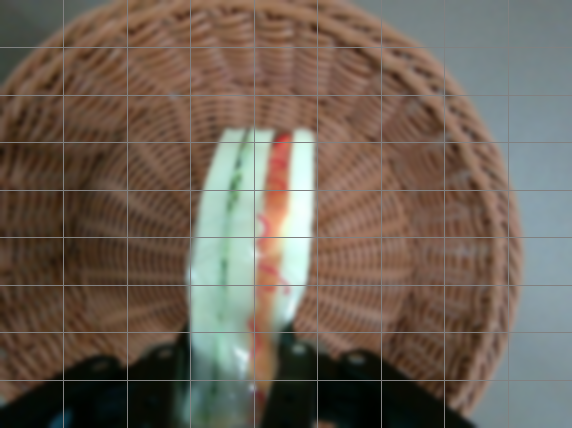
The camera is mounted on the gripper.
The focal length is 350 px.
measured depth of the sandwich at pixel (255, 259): 13.7 cm
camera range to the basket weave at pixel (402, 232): 21.2 cm
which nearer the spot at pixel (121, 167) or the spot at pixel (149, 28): the spot at pixel (149, 28)
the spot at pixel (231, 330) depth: 12.9 cm
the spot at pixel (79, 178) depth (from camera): 20.4 cm
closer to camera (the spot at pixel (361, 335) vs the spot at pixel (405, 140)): the spot at pixel (405, 140)
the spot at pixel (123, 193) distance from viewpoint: 20.7 cm
